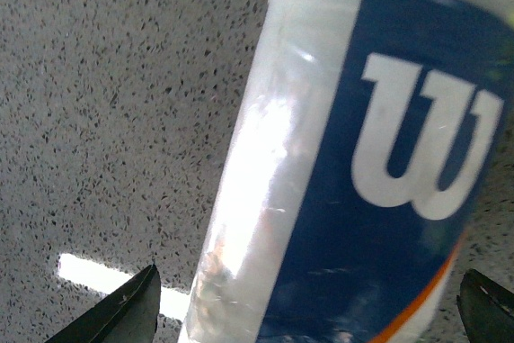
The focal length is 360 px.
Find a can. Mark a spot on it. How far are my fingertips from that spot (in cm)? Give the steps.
Where the fingertips would meet: at (301, 277), depth: about 10.0 cm
Can: at (384, 77), depth: about 7.4 cm
Forward = object depth - fingertip depth = 7.4 - 10.0 = -2.6 cm
Right of the fingertips: about 1.5 cm
Down from the fingertips: about -4.7 cm
Straight-line distance = sqrt(forward^2 + right^2 + down^2) = sqrt((-2.6)^2 + 1.5^2 + (-4.7)^2) = 5.6 cm
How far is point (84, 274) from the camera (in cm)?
19.4
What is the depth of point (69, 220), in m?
0.194
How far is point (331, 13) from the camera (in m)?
0.077
